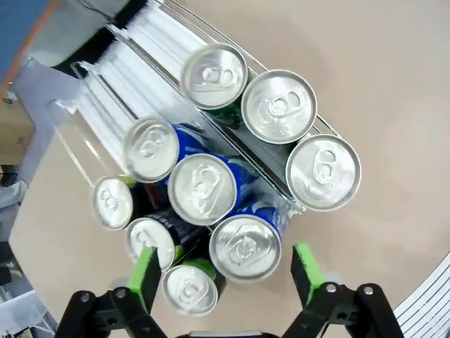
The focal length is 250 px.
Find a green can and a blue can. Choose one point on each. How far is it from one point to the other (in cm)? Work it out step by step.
Green can: pixel (214, 77), depth ~ 17.5 cm
Blue can: pixel (157, 144), depth ~ 19.0 cm
Offset in the image plane ~ 6.5 cm
Depth offset = 19.0 - 17.5 = 1.5 cm
Distance = sqrt(offset in the image plane**2 + depth offset**2) = sqrt(6.5**2 + 1.5**2) = 6.7 cm
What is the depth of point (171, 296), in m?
0.209
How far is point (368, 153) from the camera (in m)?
0.280
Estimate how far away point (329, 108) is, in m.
0.289
